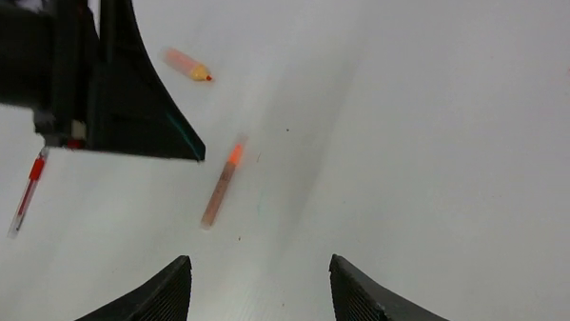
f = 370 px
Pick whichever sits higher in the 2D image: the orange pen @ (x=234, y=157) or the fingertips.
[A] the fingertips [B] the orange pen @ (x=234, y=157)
B
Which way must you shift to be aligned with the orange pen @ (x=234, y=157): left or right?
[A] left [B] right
A
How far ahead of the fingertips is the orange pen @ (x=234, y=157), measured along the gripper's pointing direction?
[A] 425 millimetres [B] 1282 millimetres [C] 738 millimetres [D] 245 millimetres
D
